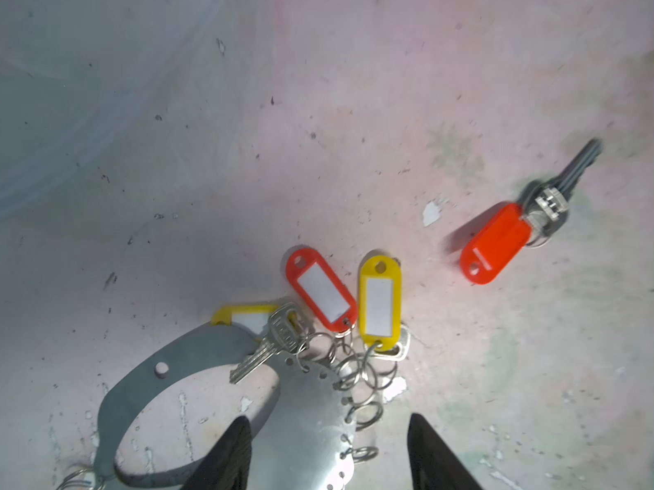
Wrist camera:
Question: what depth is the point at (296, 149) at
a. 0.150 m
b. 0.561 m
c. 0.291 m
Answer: a

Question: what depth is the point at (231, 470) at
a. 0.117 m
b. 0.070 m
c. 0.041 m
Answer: b

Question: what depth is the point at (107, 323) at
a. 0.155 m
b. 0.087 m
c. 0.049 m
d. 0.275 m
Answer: a

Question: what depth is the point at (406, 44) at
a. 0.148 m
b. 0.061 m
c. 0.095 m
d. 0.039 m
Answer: a

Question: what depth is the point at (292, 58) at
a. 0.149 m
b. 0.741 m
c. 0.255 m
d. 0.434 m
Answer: a

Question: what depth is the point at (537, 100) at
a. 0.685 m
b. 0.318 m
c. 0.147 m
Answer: c

